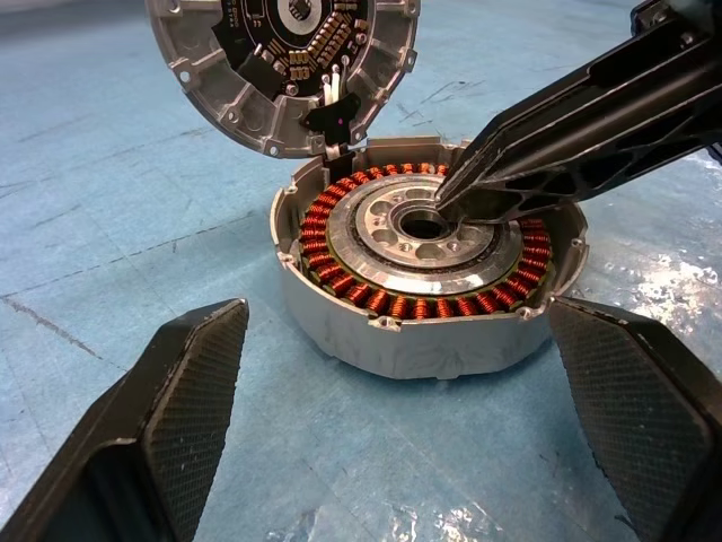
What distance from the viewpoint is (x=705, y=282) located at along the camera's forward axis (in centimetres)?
16.0

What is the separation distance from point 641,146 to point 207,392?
10.8 centimetres

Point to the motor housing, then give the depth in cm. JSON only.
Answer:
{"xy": [428, 281], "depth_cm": 12.2}

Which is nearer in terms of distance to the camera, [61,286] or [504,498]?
[504,498]

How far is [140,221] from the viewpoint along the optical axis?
188 millimetres

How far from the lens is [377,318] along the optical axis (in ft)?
0.358

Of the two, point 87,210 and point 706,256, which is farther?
point 87,210

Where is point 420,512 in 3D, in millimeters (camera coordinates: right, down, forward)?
(15, 57, 104)

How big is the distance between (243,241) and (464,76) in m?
0.206

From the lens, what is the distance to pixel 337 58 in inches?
6.08

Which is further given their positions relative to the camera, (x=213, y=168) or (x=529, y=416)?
(x=213, y=168)

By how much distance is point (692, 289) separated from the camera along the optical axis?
0.157 metres

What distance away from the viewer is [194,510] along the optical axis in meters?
0.073

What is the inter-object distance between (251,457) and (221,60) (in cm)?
11.2

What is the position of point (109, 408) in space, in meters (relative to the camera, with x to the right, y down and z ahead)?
(-0.035, 0.019, 0.062)

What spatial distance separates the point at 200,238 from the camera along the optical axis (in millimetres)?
180

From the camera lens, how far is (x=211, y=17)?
0.404 feet

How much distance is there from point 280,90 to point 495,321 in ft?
0.336
